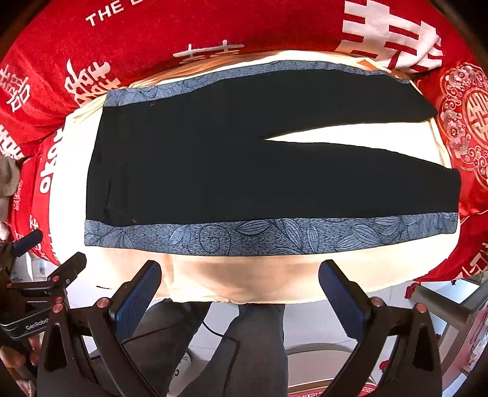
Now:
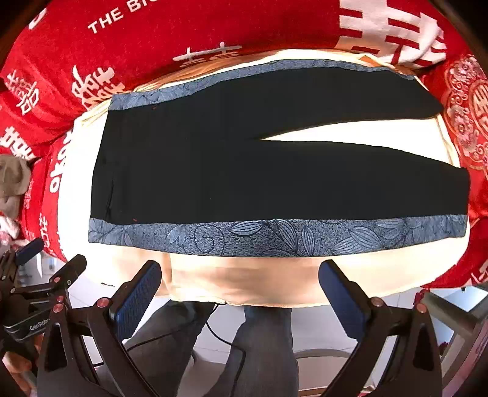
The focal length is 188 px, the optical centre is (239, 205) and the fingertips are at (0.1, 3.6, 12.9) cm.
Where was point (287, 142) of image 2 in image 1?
[291, 143]
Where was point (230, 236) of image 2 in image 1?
[236, 235]
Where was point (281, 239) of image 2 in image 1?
[288, 237]
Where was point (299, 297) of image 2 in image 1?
[302, 293]
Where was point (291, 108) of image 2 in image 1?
[294, 109]
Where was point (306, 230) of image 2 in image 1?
[310, 228]
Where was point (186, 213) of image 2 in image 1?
[189, 213]
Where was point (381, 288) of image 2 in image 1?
[376, 282]
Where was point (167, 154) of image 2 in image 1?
[168, 153]
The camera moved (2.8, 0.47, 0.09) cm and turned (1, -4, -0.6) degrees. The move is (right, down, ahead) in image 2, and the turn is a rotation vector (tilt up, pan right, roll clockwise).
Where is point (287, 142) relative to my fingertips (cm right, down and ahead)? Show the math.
In image 1: (291, 143)
Lens distortion: small
Corrected for the turn = (291, 143) rotated by (-1, 4, 0.6) degrees = (306, 146)
Disparity in x = 306 - 287 = 19 px
Pixels from centre = 306 - 239 = 67 px
Depth = (focal length * move right - pixels from centre * move ahead) / disparity = (188 * 2.8 - 67 * 0.09) / 19 = (526.4 - 6.03) / 19 = 520.37 / 19 = 27.4 cm
Right of the camera: about 7.4 cm
Down from the camera: about -9.9 cm
From the fingertips = (right, down, depth) - fingertips = (7.4, -9.9, 27.4) - (0.1, 3.6, 12.9) = (7.3, -13.5, 14.5) cm
Between the fingers? no
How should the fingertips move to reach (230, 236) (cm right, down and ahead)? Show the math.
In image 1: (236, 235)
Lens distortion: small
Corrected for the turn = (236, 235) rotated by (-1, 4, 0.6) degrees = (249, 238)
Disparity in x = 249 - 230 = 19 px
Pixels from centre = 249 - 239 = 10 px
Depth = (focal length * move right - pixels from centre * move ahead) / disparity = (188 * 2.8 - 10 * 0.09) / 19 = (526.4 - 0.9) / 19 = 525.5 / 19 = 27.7 cm
Right of the camera = (x - centre x) * depth / focal length = (230 - 239) * 27.7 / 188 = -1.3 cm
Down from the camera = (y - centre y) * depth / focal length = (236 - 205) * 27.7 / 188 = 4.6 cm
From the fingertips = (right, down, depth) - fingertips = (-1.3, 4.6, 27.7) - (0.1, 3.6, 12.9) = (-1.4, 1.0, 14.8) cm
Between the fingers? no
